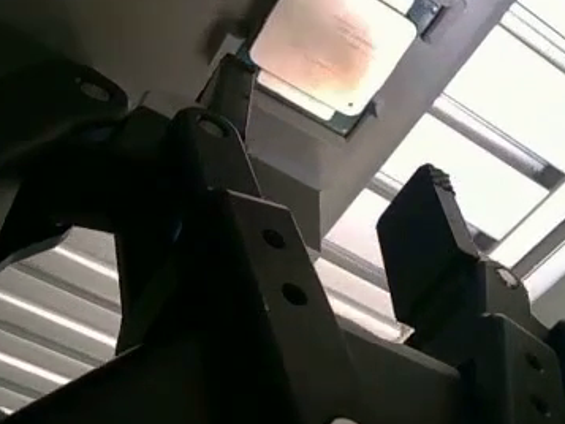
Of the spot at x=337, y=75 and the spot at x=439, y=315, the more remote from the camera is the spot at x=337, y=75.
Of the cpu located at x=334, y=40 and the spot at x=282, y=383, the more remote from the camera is the cpu located at x=334, y=40.
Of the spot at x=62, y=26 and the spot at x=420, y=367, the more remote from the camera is the spot at x=62, y=26.
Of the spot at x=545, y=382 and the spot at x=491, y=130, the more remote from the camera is the spot at x=491, y=130.
